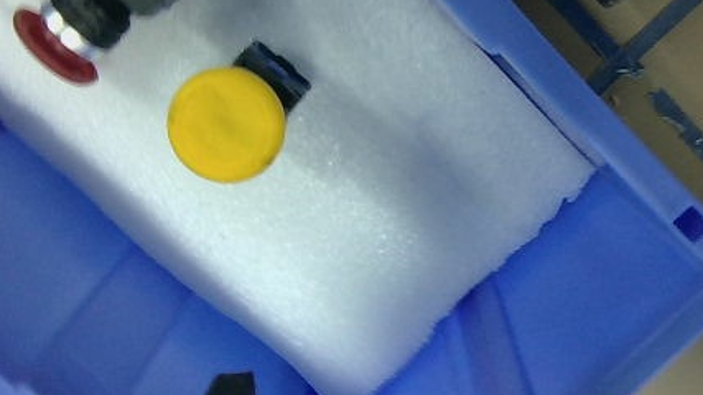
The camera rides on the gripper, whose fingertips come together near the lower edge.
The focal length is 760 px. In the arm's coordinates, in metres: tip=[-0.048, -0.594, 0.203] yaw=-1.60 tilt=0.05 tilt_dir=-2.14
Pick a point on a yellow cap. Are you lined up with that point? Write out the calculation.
Yellow cap: at (224, 116)
Where the gripper would land: (436, 186)
Gap right in the picture ≈ -0.074 m
Gap up in the picture ≈ 0.045 m
Picture right, in the arm's axes = (cos(yaw), sin(yaw)) = (cos(-1.60), sin(-1.60)) = (-0.029, -1.000)
Picture up, in the arm's axes = (-sin(yaw), cos(yaw)) = (1.000, -0.029)
Move = gap right · picture right + gap up · picture up = -0.074 · (-0.029, -1.000) + 0.045 · (1.000, -0.029) = (0.047, 0.073) m
Target = tip + move = (-0.048, -0.594) + (0.047, 0.073) = (-0.001, -0.521) m
Length of the move = √(0.047² + 0.073²) = 0.087 m
Lined up (within 0.02 m)? 0.087 ≥ 0.02, so no
